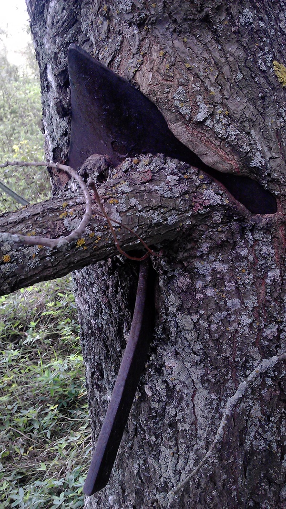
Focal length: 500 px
The estimated width of the dark metal tool at [123, 139] is 0.211 m.
The distance of the rusted metal strip at [124, 384] from the thin twig at [113, 230] is about 0.181 m.
In terms of distance to the camera, between the thin twig at [113, 230] and the rusted metal strip the larger belongs to the rusted metal strip.
